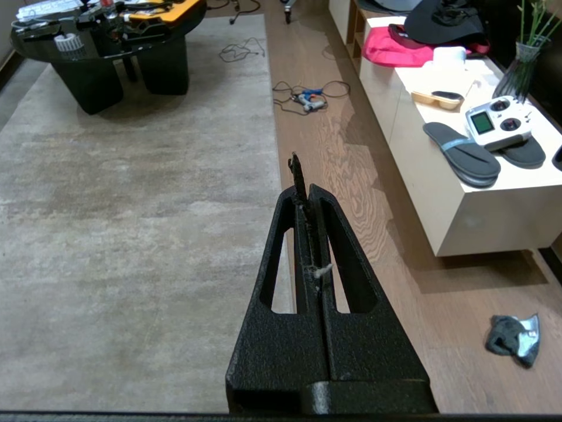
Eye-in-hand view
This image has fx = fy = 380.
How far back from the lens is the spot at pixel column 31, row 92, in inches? 83.3 in.
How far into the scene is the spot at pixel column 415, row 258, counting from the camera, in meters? 1.322 m.
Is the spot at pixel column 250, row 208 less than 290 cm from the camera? Yes.
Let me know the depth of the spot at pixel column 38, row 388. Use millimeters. 1051 mm.
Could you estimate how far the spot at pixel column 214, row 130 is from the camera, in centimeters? 184.0 cm.
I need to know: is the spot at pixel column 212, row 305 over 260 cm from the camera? No.
